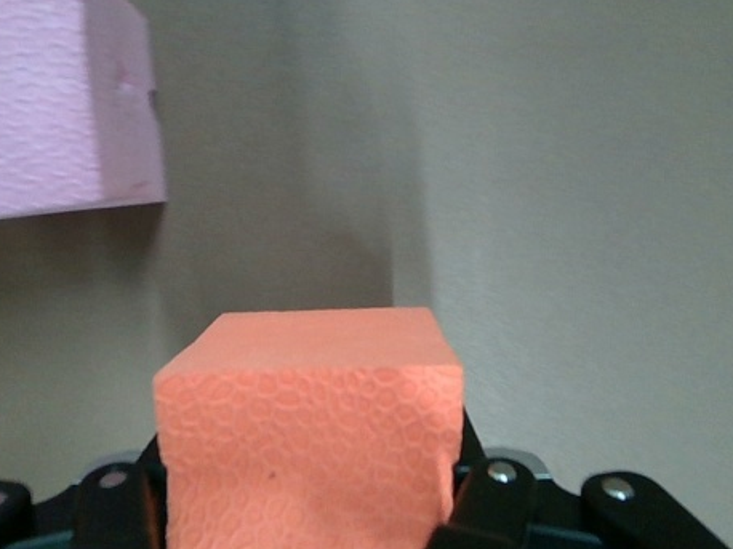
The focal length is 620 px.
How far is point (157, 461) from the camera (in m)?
0.120
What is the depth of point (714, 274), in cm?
21.7
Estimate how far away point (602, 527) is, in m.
0.100
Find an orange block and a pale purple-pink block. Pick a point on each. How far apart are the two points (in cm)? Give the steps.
Orange block: at (312, 423), depth ≈ 11.2 cm
Pale purple-pink block: at (2, 74), depth ≈ 14.0 cm
Difference in the image plane ≈ 10.0 cm
Depth difference = 14.0 - 11.2 = 2.8 cm
Straight-line distance = √(difference in the image plane² + depth difference²) = √(10.0² + 2.8²) = 10.4 cm
